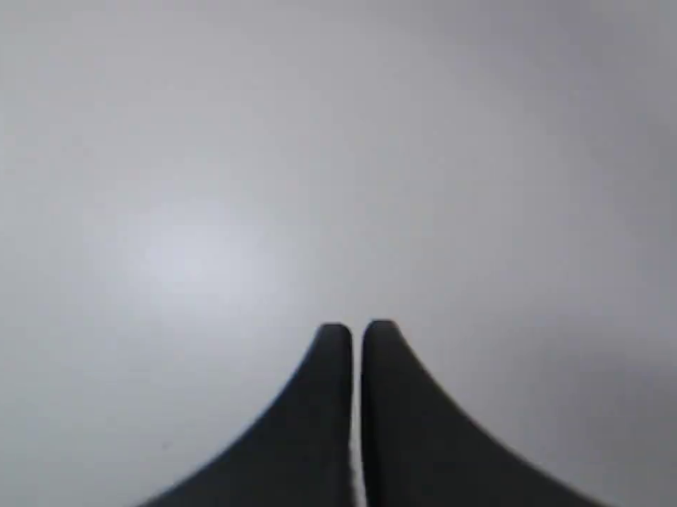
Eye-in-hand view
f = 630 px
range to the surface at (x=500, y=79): 29.1 cm
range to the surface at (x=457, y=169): 28.7 cm
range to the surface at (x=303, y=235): 27.9 cm
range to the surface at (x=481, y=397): 28.0 cm
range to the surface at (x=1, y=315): 27.4 cm
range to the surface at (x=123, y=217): 27.3 cm
